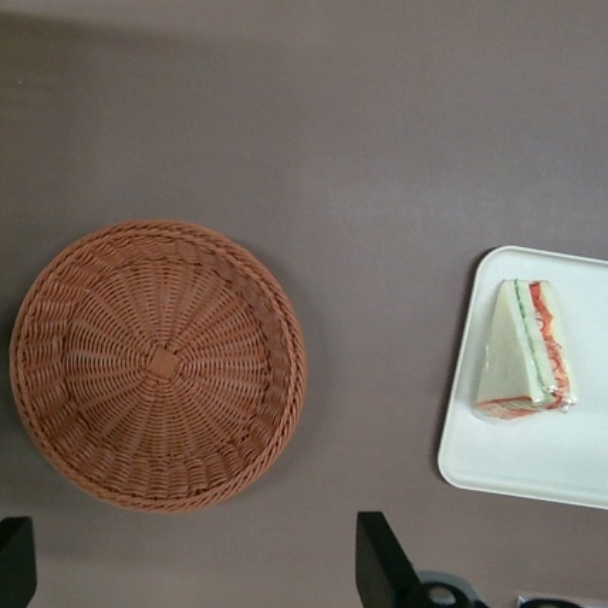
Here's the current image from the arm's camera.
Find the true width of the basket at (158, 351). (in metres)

Roughly 0.292 m.

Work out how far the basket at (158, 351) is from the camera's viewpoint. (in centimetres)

Roughly 58.5 cm.

